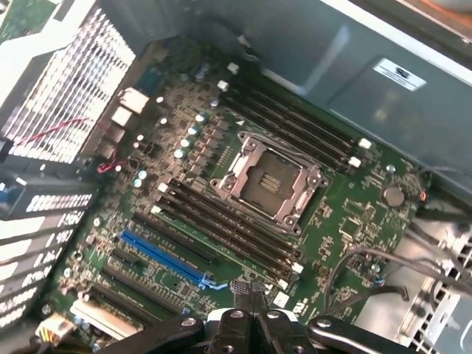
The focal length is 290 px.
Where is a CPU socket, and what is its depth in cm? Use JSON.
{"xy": [269, 180], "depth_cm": 29.3}
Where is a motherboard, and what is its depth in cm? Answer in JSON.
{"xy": [241, 184], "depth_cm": 28.5}
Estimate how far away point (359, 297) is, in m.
0.27
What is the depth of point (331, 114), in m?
0.29
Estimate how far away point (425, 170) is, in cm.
28.4
